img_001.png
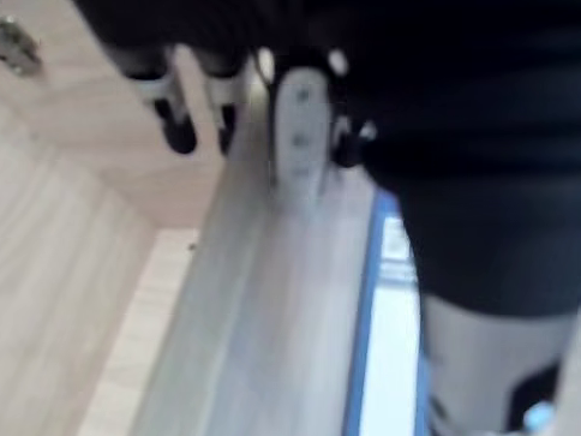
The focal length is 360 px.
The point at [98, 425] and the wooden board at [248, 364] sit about 18 inches from each other.
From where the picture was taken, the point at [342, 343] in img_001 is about 7 inches away.
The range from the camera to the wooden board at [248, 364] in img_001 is 4 inches.
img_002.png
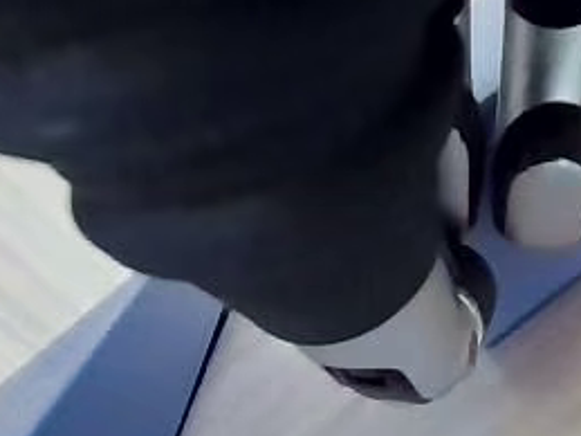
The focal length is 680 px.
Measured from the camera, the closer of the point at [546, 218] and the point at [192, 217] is the point at [192, 217].
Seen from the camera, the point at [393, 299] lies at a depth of 3 inches.
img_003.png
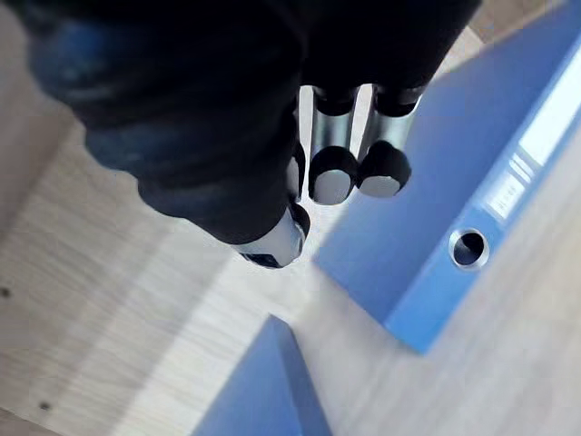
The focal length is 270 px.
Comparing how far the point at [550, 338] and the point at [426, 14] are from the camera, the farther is the point at [550, 338].
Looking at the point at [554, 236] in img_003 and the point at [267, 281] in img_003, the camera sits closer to the point at [554, 236] in img_003.
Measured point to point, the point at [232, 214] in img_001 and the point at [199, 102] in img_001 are 9 inches apart.
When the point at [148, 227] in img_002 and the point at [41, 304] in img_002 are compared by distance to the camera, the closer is the point at [148, 227] in img_002.
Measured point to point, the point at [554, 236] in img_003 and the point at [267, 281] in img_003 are 12 inches apart.
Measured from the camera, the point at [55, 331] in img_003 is 13 inches away.
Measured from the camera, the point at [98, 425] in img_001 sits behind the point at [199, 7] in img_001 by 15 inches.
